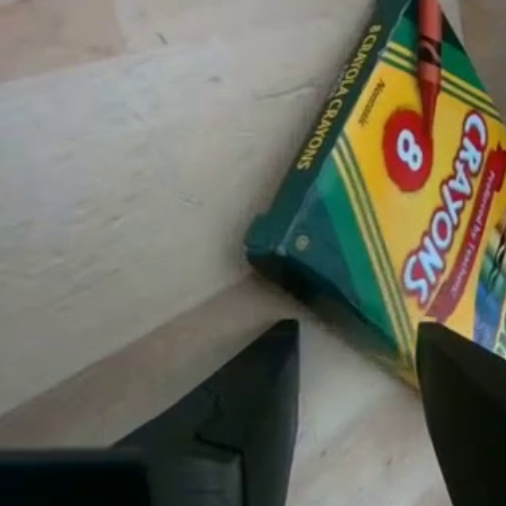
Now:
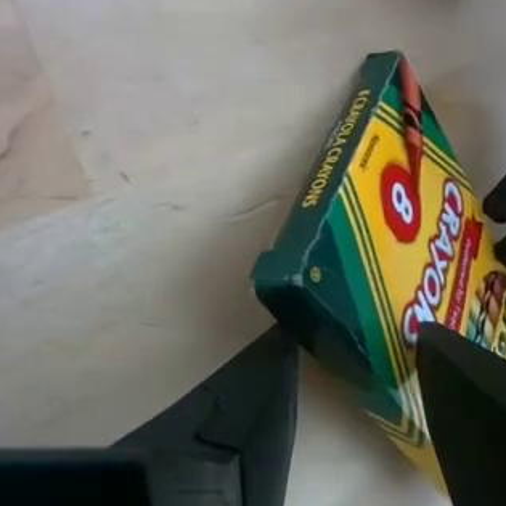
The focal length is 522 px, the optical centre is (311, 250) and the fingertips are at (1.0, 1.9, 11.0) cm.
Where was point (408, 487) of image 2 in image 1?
[417, 407]
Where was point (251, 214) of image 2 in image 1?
[288, 97]
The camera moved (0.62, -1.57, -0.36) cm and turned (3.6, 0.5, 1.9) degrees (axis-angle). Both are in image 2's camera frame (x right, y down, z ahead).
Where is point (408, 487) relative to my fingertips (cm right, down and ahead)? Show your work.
Same point in image 1: (417, 407)
Lens distortion: small
Without the rotation = (417, 407) rotated by (-3.6, -0.5, -1.9) degrees = (420, 440)
Parallax in y = 440 - 487 = -47 px
Pixels from centre = 440 - 250 = 190 px
Depth = (focal length × move down - pixels from centre × move ahead) / parallax = (522 × (-1.57) - 190 × (-0.36)) / (-47) = (-819.54 - (-68.4)) / (-47) = -751.14 / (-47) = 16.0 cm
Right of the camera = (x - centre x) × depth / focal length = (408 - 311) × 16.0 / 522 = 3.0 cm
Down from the camera = (y - centre y) × depth / focal length = (487 - 250) × 16.0 / 522 = 7.3 cm
From the fingertips = (right, down, depth) - fingertips = (3.0, 7.3, 16.0) - (1.0, 1.9, 11.0) = (2.0, 5.4, 5.0) cm
Between the fingers? no
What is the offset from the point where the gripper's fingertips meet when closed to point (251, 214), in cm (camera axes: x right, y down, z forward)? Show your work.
Same point in image 1: (288, 97)
Lens distortion: small
Without the rotation = (288, 97) rotated by (-3.6, -0.5, -1.9) degrees = (279, 133)
Parallax in y = 133 - 214 = -81 px
Pixels from centre = 133 - 250 = -117 px
Depth = (focal length × move down - pixels from centre × move ahead) / parallax = (522 × (-1.57) - (-117) × (-0.36)) / (-81) = (-819.54 - 42.12) / (-81) = -861.66 / (-81) = 10.6 cm
Right of the camera = (x - centre x) × depth / focal length = (251 - 311) × 10.6 / 522 = -1.2 cm
Down from the camera = (y - centre y) × depth / focal length = (214 - 250) × 10.6 / 522 = -0.7 cm
From the fingertips = (right, down, depth) - fingertips = (-1.2, -0.7, 10.6) - (1.0, 1.9, 11.0) = (-2.2, -2.6, -0.4) cm
Between the fingers? no
